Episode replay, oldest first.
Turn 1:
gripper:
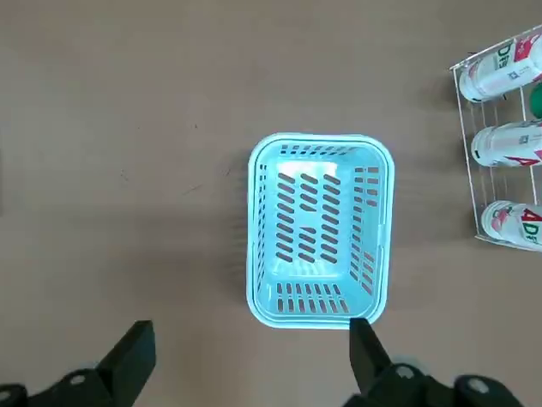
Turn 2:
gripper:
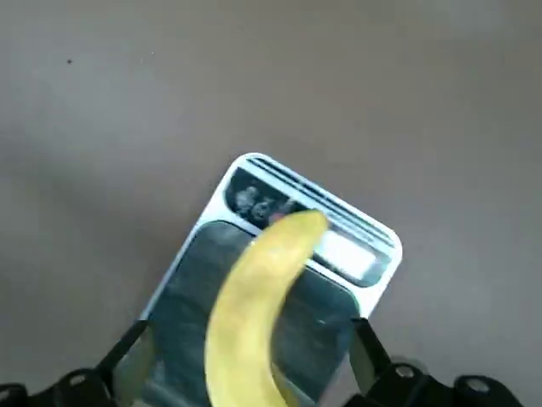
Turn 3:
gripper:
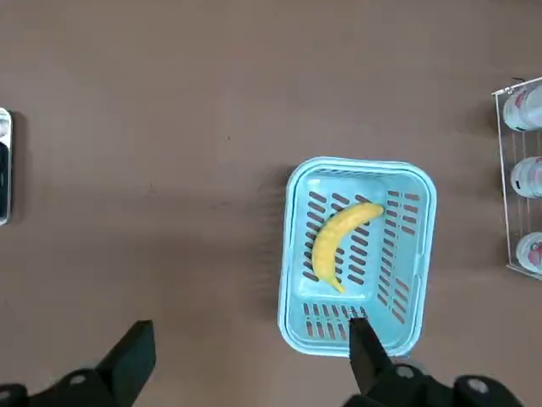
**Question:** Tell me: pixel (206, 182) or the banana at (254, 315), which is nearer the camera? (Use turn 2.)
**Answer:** banana at (254, 315)

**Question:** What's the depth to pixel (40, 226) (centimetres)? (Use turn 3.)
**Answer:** 60.4

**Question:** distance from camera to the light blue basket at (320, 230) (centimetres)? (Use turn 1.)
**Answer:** 60.9

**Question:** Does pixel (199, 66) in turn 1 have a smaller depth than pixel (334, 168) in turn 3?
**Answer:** No.

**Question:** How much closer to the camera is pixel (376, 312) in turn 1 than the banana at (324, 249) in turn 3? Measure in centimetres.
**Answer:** 10.6

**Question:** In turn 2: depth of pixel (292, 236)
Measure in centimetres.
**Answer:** 22.0

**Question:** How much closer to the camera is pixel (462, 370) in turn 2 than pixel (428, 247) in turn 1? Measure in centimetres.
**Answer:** 35.3

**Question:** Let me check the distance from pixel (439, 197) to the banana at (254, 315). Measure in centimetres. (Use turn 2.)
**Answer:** 18.1

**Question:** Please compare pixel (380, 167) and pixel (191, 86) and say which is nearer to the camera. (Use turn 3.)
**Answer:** pixel (380, 167)

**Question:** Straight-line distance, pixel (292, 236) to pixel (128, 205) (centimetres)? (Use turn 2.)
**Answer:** 13.6

